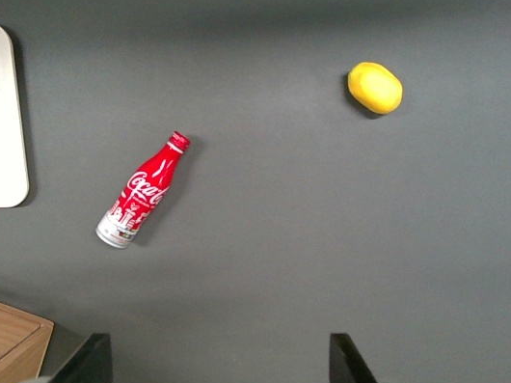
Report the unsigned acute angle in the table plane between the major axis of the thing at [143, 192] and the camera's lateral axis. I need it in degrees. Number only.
52
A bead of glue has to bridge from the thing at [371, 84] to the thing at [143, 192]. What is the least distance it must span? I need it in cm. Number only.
23.1
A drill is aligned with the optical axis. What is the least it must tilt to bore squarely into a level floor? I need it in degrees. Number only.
7
